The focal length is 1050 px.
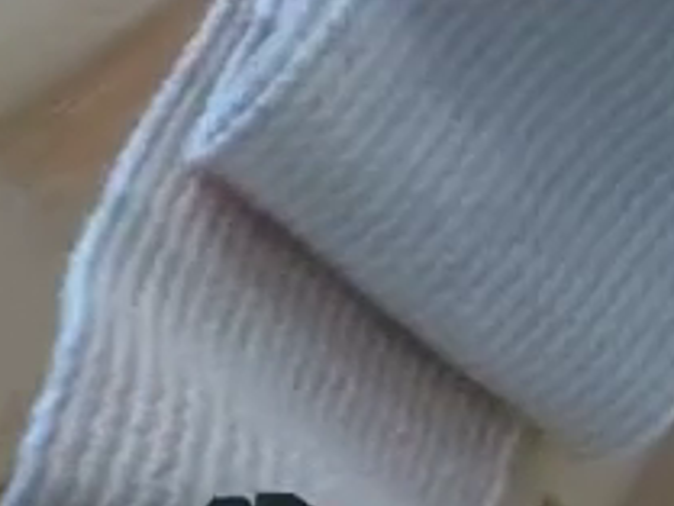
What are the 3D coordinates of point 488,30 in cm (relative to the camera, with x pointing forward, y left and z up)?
(14.1, -1.8, 2.8)

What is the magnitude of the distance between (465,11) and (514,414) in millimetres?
61

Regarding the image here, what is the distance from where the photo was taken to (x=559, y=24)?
0.143 meters

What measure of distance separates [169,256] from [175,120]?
0.072 feet

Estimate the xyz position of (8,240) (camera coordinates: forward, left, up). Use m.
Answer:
(0.136, 0.044, 0.002)

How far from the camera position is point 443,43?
14.0 centimetres

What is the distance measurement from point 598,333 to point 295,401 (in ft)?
0.146

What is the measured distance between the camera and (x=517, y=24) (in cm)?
14.2

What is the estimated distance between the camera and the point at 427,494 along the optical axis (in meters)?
0.150

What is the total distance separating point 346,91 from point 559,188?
0.105ft

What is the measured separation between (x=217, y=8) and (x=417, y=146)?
1.65 inches

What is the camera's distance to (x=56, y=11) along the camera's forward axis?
15.1 cm

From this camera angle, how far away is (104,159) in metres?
0.147

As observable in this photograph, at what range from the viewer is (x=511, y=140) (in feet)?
0.477

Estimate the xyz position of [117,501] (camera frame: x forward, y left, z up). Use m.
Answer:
(0.113, 0.024, -0.028)

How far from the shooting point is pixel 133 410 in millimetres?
119

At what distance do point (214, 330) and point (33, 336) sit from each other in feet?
0.079

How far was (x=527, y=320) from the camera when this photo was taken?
151 mm
